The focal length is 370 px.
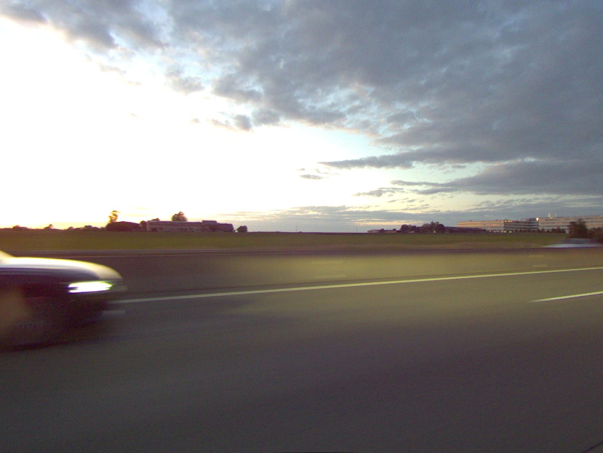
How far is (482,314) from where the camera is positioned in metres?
6.67

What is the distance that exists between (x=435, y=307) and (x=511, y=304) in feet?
5.62

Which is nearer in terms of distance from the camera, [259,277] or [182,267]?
[182,267]

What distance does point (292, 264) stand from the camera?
10353mm

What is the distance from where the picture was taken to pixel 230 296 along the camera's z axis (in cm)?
818

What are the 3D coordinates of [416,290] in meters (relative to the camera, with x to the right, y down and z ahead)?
(2.89, 1.54, 9.19)

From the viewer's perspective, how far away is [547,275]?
12979 millimetres

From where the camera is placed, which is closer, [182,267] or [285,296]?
[285,296]

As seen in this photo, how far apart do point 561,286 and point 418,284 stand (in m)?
4.17

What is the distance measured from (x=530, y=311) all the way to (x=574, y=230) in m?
69.2

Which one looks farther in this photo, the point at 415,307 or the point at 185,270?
the point at 185,270

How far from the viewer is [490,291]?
9.25 metres

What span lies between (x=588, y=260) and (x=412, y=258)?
37.5ft

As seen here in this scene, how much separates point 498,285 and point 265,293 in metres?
6.58

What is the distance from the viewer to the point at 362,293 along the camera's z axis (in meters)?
8.58

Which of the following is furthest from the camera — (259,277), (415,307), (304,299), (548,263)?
(548,263)

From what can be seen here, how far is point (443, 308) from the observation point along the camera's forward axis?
709 centimetres

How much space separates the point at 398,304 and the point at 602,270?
43.3 ft

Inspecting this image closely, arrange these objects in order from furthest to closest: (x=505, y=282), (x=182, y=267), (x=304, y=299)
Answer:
(x=505, y=282), (x=182, y=267), (x=304, y=299)

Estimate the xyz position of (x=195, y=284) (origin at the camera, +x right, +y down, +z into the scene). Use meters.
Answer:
(-2.53, 1.34, 9.01)

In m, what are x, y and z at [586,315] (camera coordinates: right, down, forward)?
(5.34, 1.60, 6.69)

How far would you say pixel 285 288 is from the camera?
30.0ft

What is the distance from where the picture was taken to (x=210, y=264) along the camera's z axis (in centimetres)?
931
